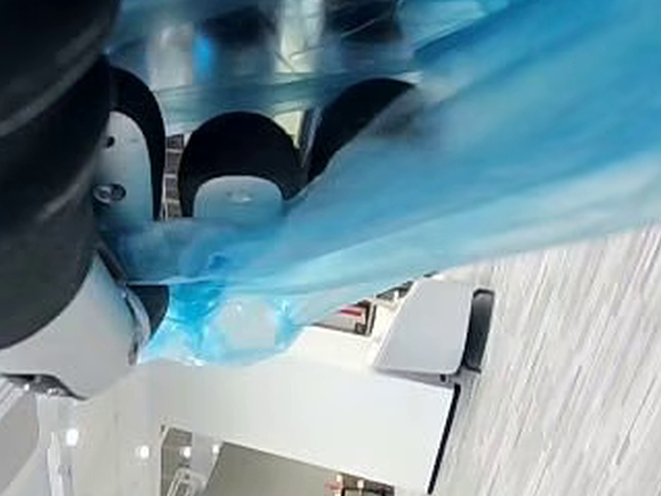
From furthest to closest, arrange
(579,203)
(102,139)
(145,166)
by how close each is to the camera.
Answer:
(579,203) > (145,166) > (102,139)

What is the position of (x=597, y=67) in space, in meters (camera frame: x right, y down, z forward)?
(0.046, -0.032, 0.122)

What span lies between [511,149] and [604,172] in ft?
0.06

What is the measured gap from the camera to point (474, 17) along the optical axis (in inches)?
3.69

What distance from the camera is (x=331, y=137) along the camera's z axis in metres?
0.10

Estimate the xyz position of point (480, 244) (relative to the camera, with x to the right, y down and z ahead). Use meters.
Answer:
(0.030, -0.001, 0.141)

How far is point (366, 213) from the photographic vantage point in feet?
0.36

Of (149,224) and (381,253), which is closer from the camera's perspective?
(149,224)

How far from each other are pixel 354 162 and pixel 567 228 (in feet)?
0.18

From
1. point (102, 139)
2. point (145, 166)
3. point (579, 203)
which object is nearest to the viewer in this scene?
point (102, 139)

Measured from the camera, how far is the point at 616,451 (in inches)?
85.19

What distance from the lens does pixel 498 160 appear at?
12.8 centimetres

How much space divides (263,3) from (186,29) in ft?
0.04

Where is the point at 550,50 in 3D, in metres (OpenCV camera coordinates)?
(0.039, -0.036, 0.123)

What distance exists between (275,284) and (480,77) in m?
0.05

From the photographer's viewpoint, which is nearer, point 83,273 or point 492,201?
point 83,273

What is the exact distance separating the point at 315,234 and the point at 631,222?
0.210 ft

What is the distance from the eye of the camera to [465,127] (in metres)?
0.12

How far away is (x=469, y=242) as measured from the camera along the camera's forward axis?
14.0 cm

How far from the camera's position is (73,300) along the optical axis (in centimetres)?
9.5

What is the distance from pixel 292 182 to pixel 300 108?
0.50 inches

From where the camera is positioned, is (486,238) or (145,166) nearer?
(145,166)

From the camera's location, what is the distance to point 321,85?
9.6 cm
